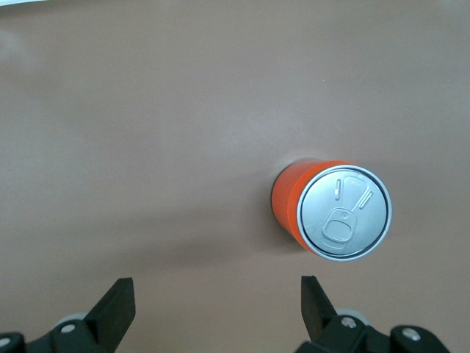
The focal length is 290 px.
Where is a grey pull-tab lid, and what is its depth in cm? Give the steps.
Position in the image: (345, 204)
Edges: (344, 165), (344, 260)
Size in the image = 260 - 165 = 95 px
True size ≈ 16.1 cm
Distance from the camera = focal length · true size / size in the image = 290 · 16.1 / 95 = 49.1 cm
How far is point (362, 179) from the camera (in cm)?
47.3
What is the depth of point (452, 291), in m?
0.70
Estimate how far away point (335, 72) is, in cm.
66.0
